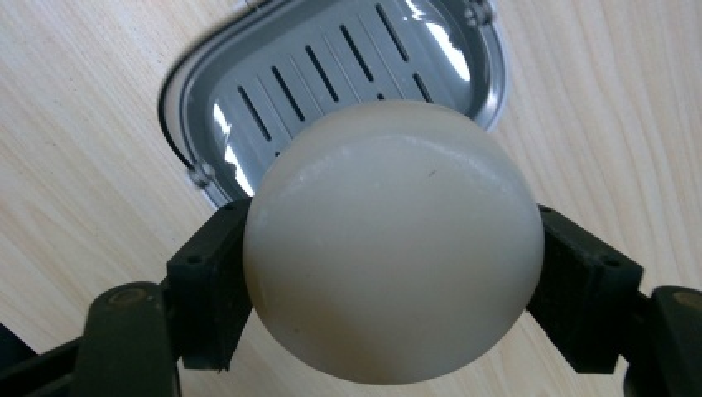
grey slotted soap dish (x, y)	(282, 75)
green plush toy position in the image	no green plush toy in view
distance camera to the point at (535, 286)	0.081 metres
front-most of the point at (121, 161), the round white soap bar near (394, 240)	the round white soap bar near (394, 240)
